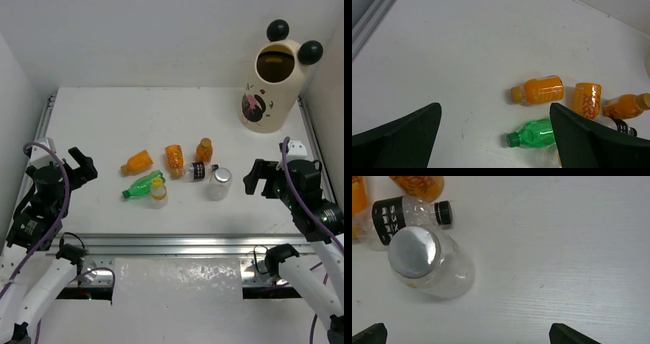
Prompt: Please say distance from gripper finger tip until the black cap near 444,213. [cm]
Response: 25.0

